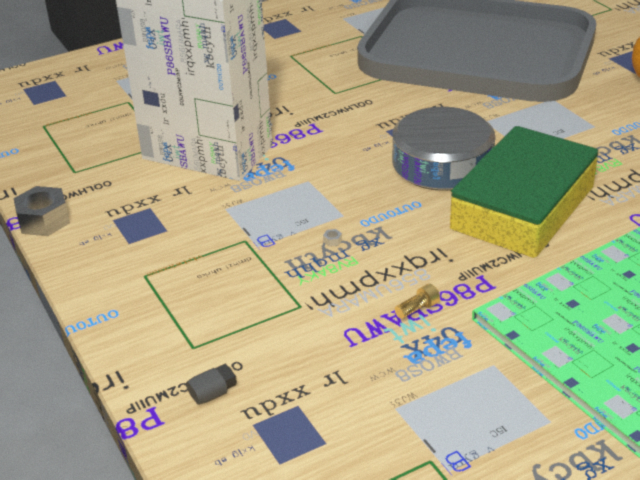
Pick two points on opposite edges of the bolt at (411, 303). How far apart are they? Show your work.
Actual size ≈ 3.4 cm
Endpoints: (395, 312), (437, 291)
Size in the image = √((437 − 395)² + (312 − 291)²) = 47 px
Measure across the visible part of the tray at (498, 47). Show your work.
Actual size ≈ 22.0 cm
Endpoints: (366, 32), (587, 58)
Size in the image = √((587 − 366)² + (58 − 32)²) = 223 px
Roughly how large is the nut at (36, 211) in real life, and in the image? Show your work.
Actual size ≈ 3.7 cm
Endpoints: (17, 216), (65, 205)
Size in the image = √((65 − 17)² + (216 − 205)²) = 49 px
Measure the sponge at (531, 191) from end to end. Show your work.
Actual size ≈ 8.9 cm
Endpoints: (471, 170), (576, 207)
Size in the image = √((576 − 471)² + (207 − 170)²) = 111 px
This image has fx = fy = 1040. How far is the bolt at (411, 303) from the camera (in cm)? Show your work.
Depth = focal length × actual size ÷ size in the image = 1040 × 3.4 ÷ 47 = 75.2 cm
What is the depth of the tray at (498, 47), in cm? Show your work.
Depth = focal length × actual size ÷ size in the image = 1040 × 22.0 ÷ 223 = 102.6 cm
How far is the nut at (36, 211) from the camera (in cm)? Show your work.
Depth = focal length × actual size ÷ size in the image = 1040 × 3.7 ÷ 49 = 78.5 cm
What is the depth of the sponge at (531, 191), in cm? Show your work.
Depth = focal length × actual size ÷ size in the image = 1040 × 8.9 ÷ 111 = 83.4 cm
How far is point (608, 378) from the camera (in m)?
0.659
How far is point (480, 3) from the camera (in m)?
1.104
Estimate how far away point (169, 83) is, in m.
0.842
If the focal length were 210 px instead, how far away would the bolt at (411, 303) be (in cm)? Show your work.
Depth = focal length × actual size ÷ size in the image = 210 × 3.4 ÷ 47 = 15.2 cm
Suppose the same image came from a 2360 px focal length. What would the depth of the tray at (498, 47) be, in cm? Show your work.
Depth = focal length × actual size ÷ size in the image = 2360 × 22.0 ÷ 223 = 232.8 cm
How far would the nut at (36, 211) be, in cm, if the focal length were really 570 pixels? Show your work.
Depth = focal length × actual size ÷ size in the image = 570 × 3.7 ÷ 49 = 43.0 cm
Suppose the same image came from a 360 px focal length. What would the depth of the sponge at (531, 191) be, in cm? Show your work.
Depth = focal length × actual size ÷ size in the image = 360 × 8.9 ÷ 111 = 28.9 cm
